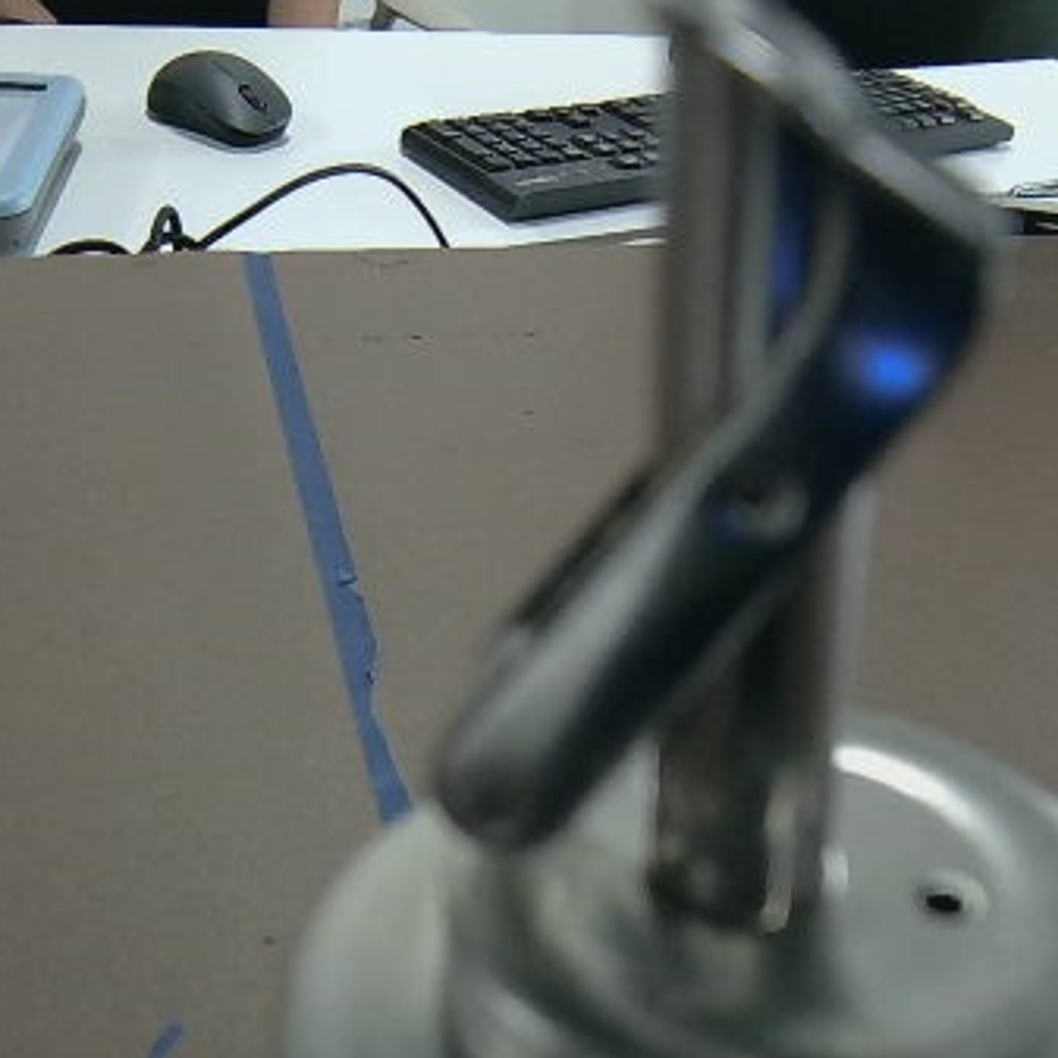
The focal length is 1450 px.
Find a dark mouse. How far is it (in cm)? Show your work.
Position in the image: (205, 92)
Opposite edges: (157, 74), (287, 121)
Apparent span = √((287 − 157)² + (121 − 74)²) = 138 px
Actual span ≈ 9.4 cm
Distance = focal length × actual span ÷ apparent span = 1450 × 9.4 ÷ 138 = 98.8 cm
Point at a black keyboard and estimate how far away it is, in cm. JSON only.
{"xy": [547, 161], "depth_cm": 91.2}
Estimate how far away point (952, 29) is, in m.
0.721
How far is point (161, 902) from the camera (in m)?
0.301
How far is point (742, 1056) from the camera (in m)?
0.120
